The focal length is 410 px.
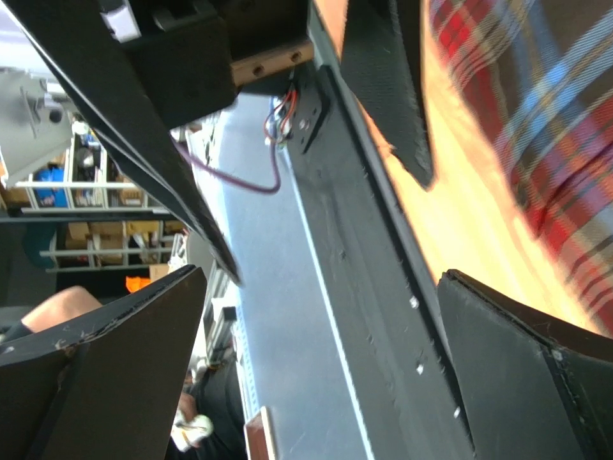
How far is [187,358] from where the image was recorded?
0.135 metres

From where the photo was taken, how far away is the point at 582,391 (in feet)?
0.214

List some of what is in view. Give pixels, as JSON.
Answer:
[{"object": "shirt", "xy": [608, 144]}]

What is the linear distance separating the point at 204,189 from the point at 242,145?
36.5 centimetres

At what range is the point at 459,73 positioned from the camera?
23.3 cm

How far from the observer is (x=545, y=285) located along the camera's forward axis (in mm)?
188

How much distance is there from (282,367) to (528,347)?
481 mm

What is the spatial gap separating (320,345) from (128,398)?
338 mm

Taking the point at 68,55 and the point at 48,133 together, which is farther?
the point at 48,133

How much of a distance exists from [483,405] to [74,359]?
0.318 ft

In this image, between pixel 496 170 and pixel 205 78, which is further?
pixel 496 170

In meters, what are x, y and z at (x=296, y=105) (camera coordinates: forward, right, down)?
(0.451, -0.010, -0.136)

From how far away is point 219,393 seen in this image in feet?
2.921

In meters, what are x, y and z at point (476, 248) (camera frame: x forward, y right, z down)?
(0.228, 0.096, 0.011)

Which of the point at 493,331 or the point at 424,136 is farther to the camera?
the point at 424,136

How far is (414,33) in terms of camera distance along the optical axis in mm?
153

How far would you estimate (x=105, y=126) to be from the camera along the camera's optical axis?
0.147m

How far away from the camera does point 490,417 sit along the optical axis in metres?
0.102
